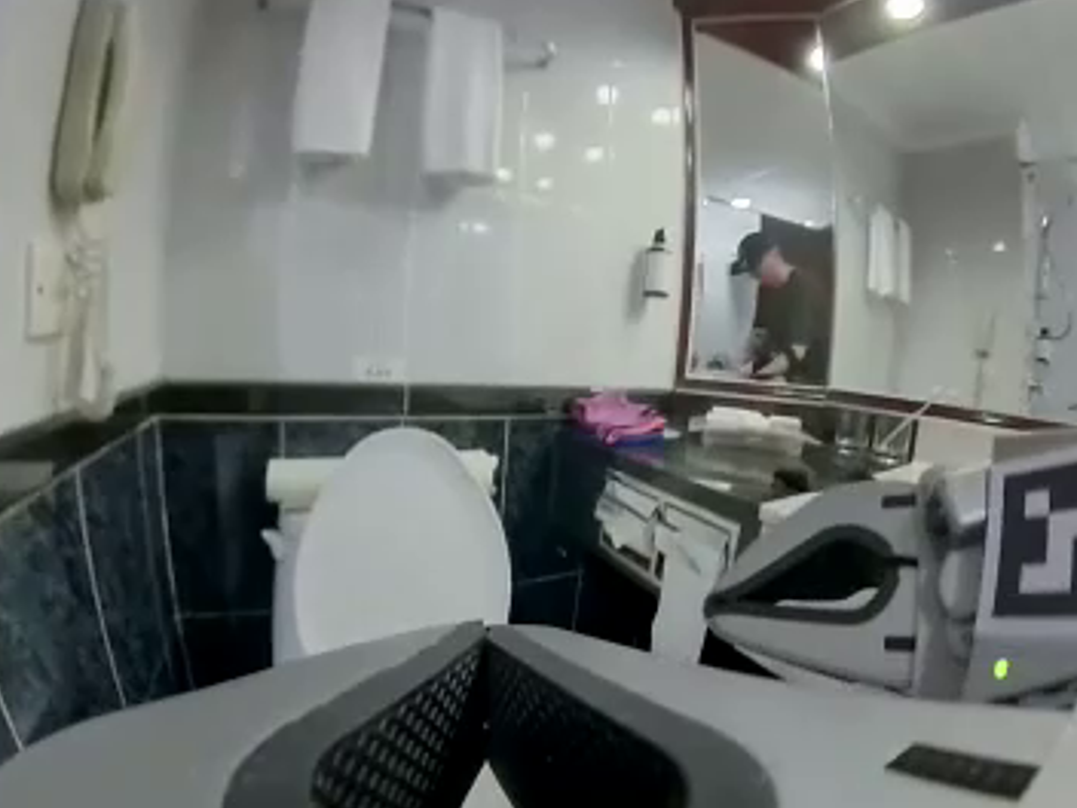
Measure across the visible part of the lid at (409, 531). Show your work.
Physical size: about 32.3 cm
Endpoints: (297, 550), (496, 517)
Apparent size = sqrt((496 - 297)^2 + (550 - 517)^2) = 202 px
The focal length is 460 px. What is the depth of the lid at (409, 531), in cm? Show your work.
Depth = focal length * physical size / apparent size = 460 * 32.3 / 202 = 73.6 cm
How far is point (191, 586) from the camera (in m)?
0.786
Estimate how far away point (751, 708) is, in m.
0.063
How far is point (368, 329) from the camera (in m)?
0.865
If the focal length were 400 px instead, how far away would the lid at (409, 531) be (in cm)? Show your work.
Depth = focal length * physical size / apparent size = 400 * 32.3 / 202 = 64.0 cm
